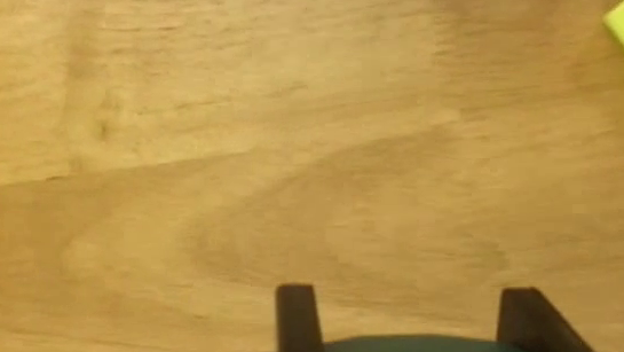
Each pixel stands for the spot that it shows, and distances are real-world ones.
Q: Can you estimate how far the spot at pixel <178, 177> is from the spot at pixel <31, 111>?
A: 5.8 cm
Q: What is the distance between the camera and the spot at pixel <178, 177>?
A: 28.3 cm
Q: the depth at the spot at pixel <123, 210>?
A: 28.7 cm
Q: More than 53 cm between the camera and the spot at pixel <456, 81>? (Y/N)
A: N
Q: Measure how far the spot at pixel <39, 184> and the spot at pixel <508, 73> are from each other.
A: 16.2 cm
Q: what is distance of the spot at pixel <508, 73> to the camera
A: 26.4 cm
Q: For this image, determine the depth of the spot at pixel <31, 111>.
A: 29.1 cm
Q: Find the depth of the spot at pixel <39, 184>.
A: 29.2 cm
